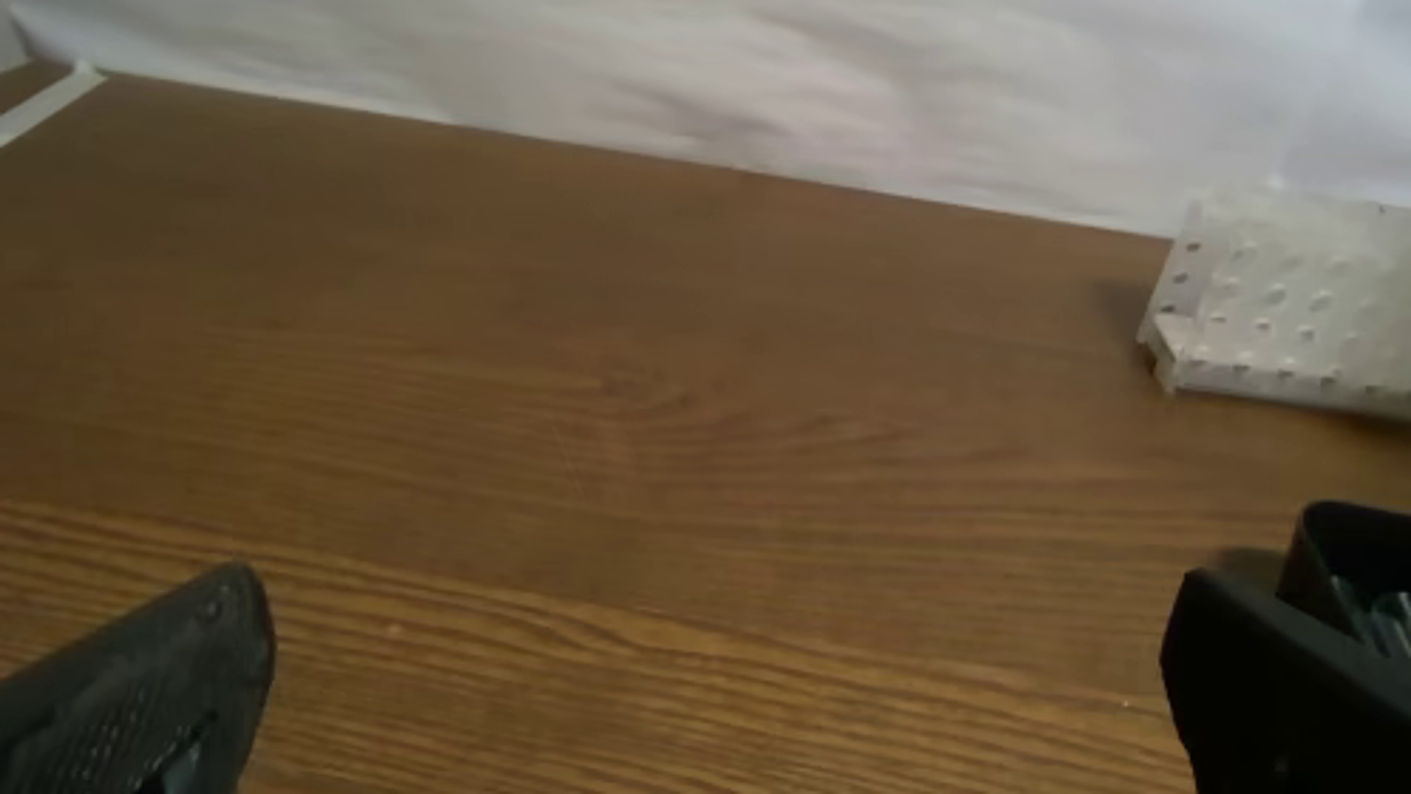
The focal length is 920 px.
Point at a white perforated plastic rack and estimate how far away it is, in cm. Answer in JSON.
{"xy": [1358, 307], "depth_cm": 42.8}
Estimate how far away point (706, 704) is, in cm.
28.0
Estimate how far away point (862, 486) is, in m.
0.37
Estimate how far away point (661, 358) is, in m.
0.43
